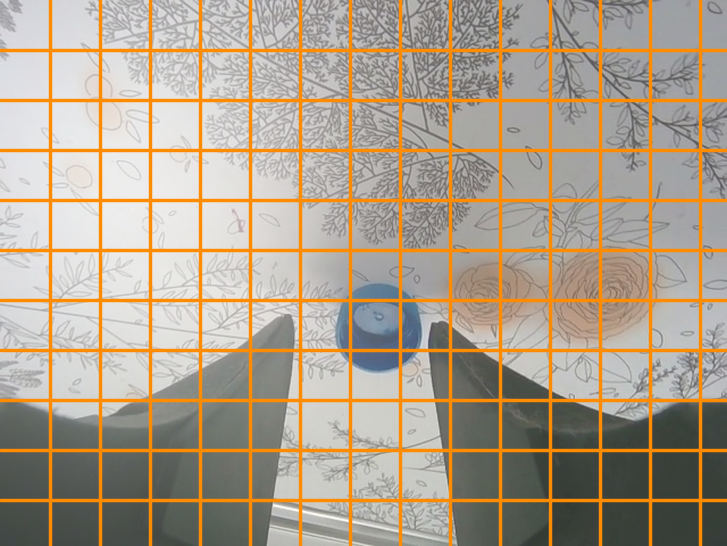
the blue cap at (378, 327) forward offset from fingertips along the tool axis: 1 centimetre
